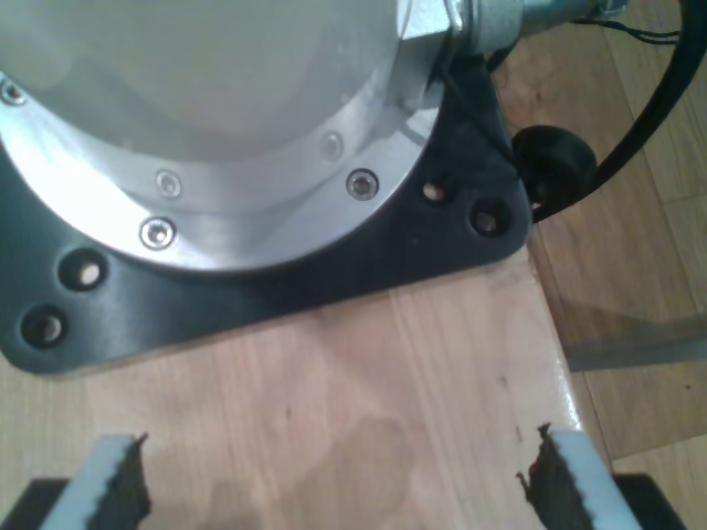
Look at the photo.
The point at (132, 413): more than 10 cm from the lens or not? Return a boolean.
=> true
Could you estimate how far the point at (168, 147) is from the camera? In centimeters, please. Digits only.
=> 10.3
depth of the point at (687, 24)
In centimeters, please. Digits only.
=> 22.0
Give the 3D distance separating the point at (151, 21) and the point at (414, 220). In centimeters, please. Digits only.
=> 11.1
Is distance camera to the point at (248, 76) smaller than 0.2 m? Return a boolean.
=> true
